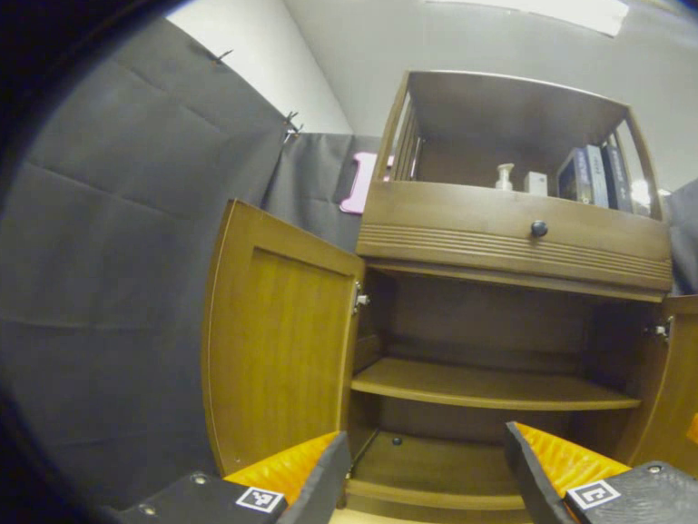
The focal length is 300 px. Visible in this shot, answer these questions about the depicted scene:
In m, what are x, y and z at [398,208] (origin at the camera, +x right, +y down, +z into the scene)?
(0.079, -0.103, 0.476)

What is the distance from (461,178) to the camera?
0.83 meters

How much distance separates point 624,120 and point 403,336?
958 mm

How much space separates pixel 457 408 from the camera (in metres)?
0.68

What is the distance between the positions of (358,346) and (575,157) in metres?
0.72

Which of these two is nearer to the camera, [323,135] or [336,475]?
[336,475]

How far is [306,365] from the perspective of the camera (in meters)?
0.35

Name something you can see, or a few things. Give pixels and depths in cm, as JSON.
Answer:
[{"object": "small bottle", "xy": [506, 176], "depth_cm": 63.9}, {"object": "round black knob", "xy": [538, 228], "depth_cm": 37.0}]

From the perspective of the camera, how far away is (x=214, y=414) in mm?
201

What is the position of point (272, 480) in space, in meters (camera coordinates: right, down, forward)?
(-0.039, 0.096, 0.082)

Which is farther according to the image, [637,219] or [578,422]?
[578,422]

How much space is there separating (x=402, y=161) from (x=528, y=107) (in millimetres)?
402

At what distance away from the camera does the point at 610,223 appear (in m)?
0.34

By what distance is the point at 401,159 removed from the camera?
2.161ft

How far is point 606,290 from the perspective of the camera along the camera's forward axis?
0.33 metres

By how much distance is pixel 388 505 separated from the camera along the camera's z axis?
14.40 inches

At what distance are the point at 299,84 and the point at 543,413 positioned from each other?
2428 mm

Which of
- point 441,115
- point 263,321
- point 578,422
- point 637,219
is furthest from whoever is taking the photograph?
point 441,115
